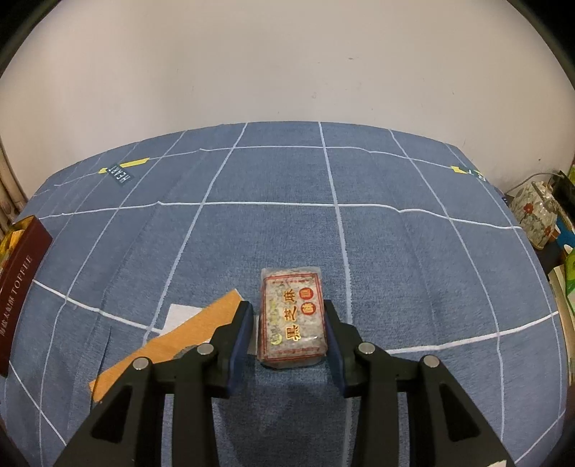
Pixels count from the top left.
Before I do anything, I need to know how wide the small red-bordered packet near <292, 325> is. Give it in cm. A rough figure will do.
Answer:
3
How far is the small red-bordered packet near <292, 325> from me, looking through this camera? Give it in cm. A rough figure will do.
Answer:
10
